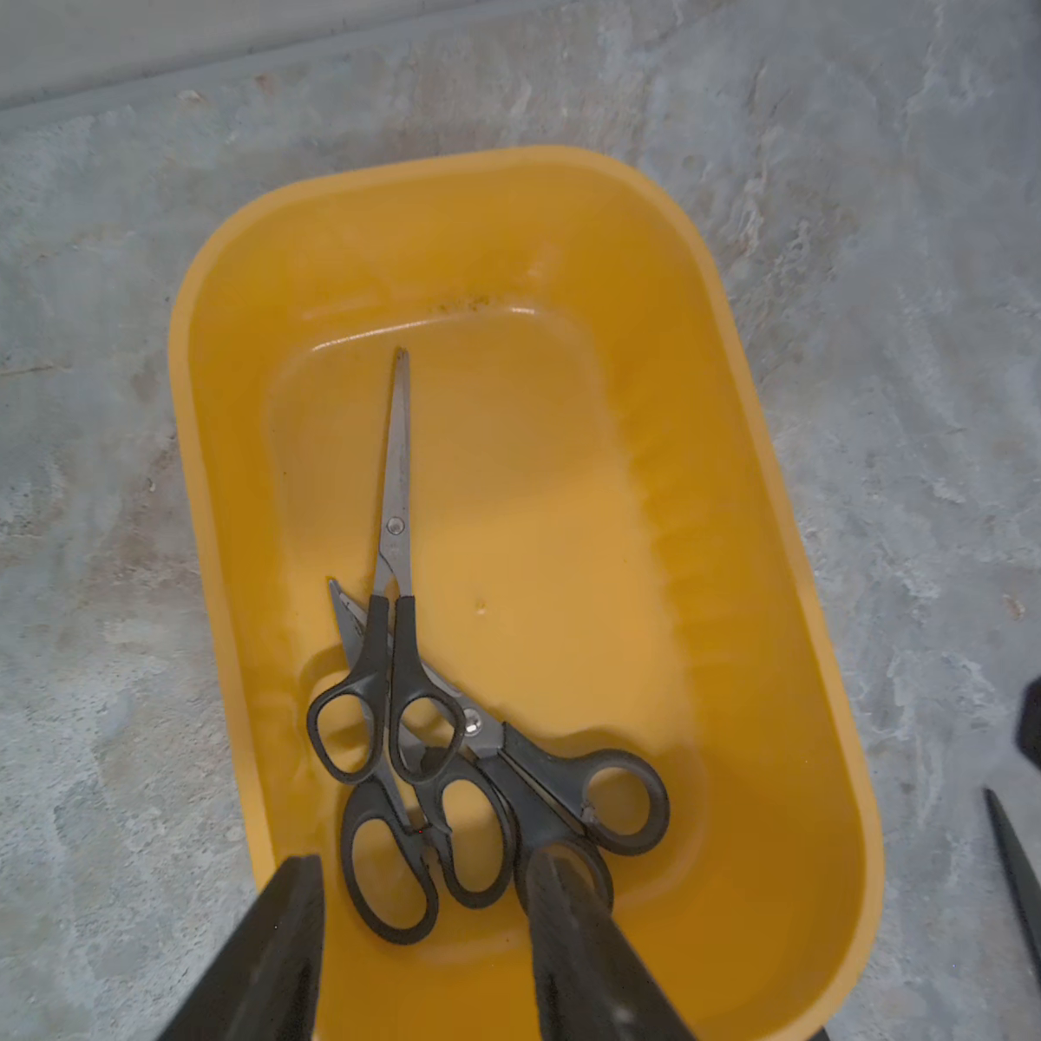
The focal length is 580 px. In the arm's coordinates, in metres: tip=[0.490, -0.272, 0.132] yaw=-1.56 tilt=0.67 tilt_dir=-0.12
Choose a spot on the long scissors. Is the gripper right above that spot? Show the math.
Long scissors: at (514, 761)
Going straight down, the gripper lands at: (405, 763)
Offset right in the image ~ 0.038 m
Offset up in the image ~ 0.000 m
Image right, in the arm's axes = (cos(yaw), sin(yaw)) = (cos(-1.56), sin(-1.56)) = (0.011, -1.000)
Image up, in the arm's axes = (-sin(yaw), cos(yaw)) = (1.000, 0.011)
Move = offset right * image right + offset up * image up = 0.038 * (0.011, -1.000) + 0.000 * (1.000, 0.011) = (0.000, -0.038) m
Goal = tip + move = (0.490, -0.272) + (0.000, -0.038) = (0.490, -0.310) m
Distance to move = sqrt(0.000**2 + (-0.038)**2) = 0.038 m
Lined up (within 0.02 m)? 0.038 >= 0.02, so no
